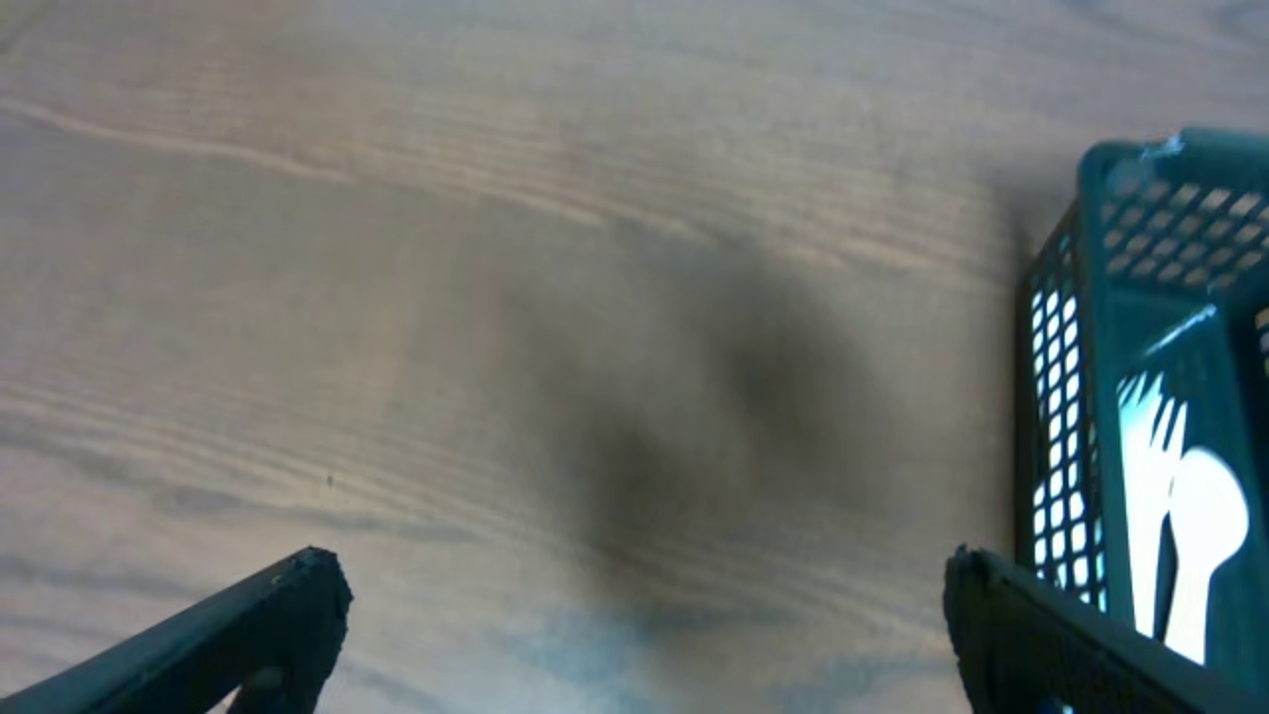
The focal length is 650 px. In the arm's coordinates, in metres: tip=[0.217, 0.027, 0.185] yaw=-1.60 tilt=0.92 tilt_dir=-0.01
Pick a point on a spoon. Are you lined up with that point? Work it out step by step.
Spoon: pixel (1210, 502)
Going straight down, the gripper lands at: (644, 645)
Gap right in the image: about 0.253 m
Gap up in the image: about 0.059 m
Image right, in the arm's axes = (cos(yaw), sin(yaw)) = (cos(-1.60), sin(-1.60)) = (-0.029, -1.000)
Image up, in the arm's axes = (-sin(yaw), cos(yaw)) = (1.000, -0.029)
Move = gap right * image right + gap up * image up = 0.253 * (-0.029, -1.000) + 0.059 * (1.000, -0.029) = (0.052, -0.255) m
Goal = tip + move = (0.217, 0.027) + (0.052, -0.255) = (0.269, -0.228) m
Length of the move = sqrt(0.052^2 + (-0.255)^2) = 0.260 m
Lined up (within 0.02 m)? 0.260 >= 0.02, so no
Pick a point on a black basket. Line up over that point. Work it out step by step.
Black basket: pixel (1143, 290)
Going straight down, the gripper lands at: (644, 645)
Gap right in the image: about 0.254 m
Gap up in the image: about 0.166 m
Image right, in the arm's axes = (cos(yaw), sin(yaw)) = (cos(-1.60), sin(-1.60)) = (-0.029, -1.000)
Image up, in the arm's axes = (-sin(yaw), cos(yaw)) = (1.000, -0.029)
Move = gap right * image right + gap up * image up = 0.254 * (-0.029, -1.000) + 0.166 * (1.000, -0.029) = (0.159, -0.259) m
Goal = tip + move = (0.217, 0.027) + (0.159, -0.259) = (0.376, -0.232) m
Length of the move = sqrt(0.159^2 + (-0.259)^2) = 0.304 m
Lined up to begin with (within 0.02 m)? 0.304 >= 0.02, so no
